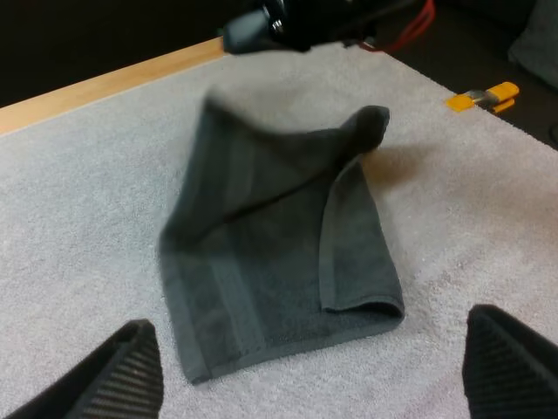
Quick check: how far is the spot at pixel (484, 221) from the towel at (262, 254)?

23.5 cm

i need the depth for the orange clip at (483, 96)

73.3 cm

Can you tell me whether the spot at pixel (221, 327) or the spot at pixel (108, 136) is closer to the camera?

the spot at pixel (221, 327)

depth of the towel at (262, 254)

49.8 cm

